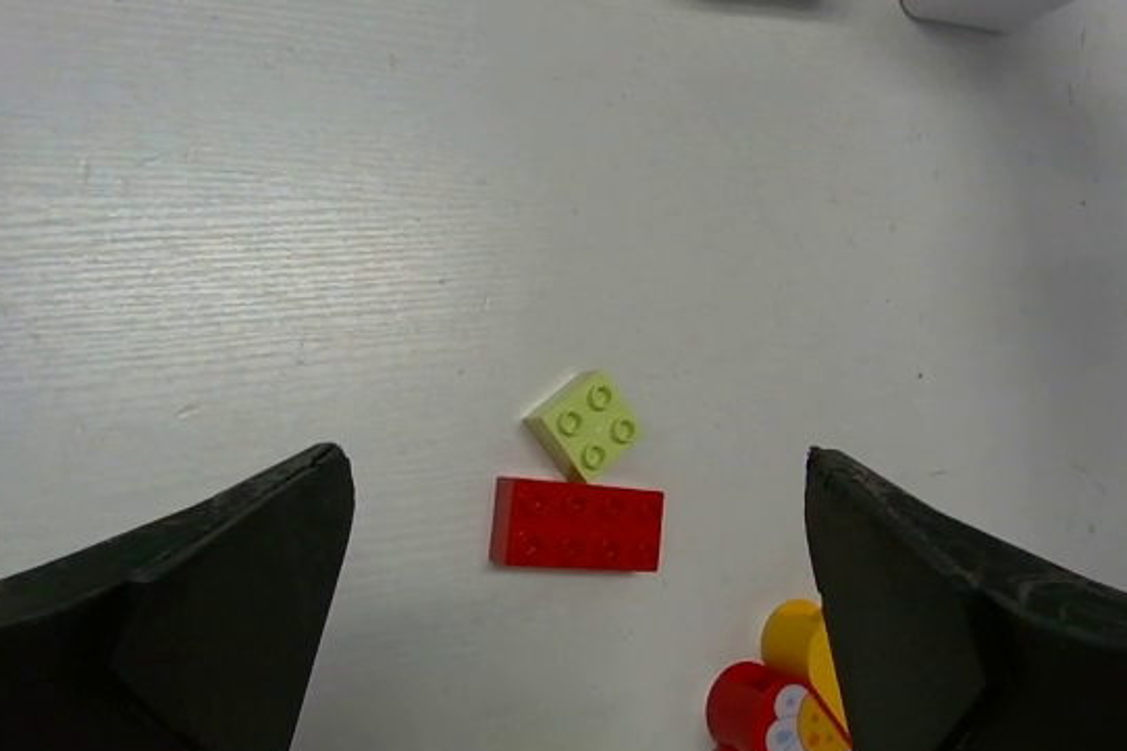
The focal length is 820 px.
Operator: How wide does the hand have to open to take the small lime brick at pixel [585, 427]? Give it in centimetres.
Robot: 3.4 centimetres
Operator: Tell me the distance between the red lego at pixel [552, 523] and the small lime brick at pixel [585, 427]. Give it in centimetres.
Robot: 3.8 centimetres
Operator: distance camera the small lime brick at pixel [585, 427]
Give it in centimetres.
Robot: 31.0 centimetres
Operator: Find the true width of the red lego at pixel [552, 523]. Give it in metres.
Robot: 0.031 metres
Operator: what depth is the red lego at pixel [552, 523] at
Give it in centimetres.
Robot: 30.0 centimetres
